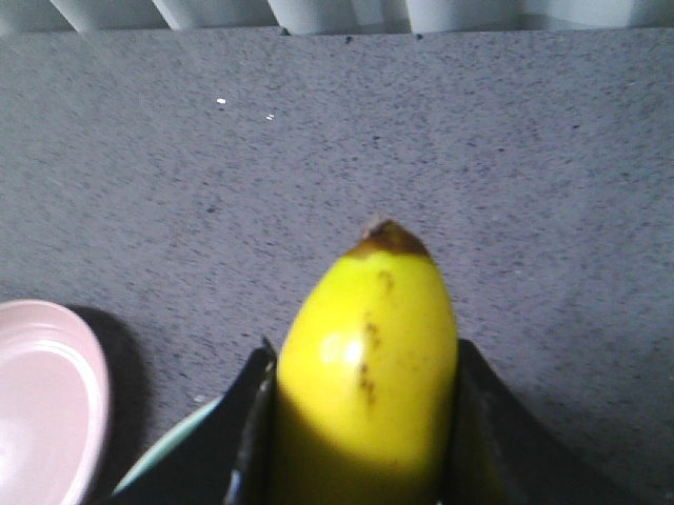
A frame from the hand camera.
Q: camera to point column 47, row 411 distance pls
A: About 34 centimetres
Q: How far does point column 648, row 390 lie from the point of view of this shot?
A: About 26 centimetres
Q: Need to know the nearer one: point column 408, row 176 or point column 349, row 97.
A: Point column 408, row 176
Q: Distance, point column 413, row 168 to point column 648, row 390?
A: About 19 centimetres
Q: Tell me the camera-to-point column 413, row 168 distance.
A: About 37 centimetres
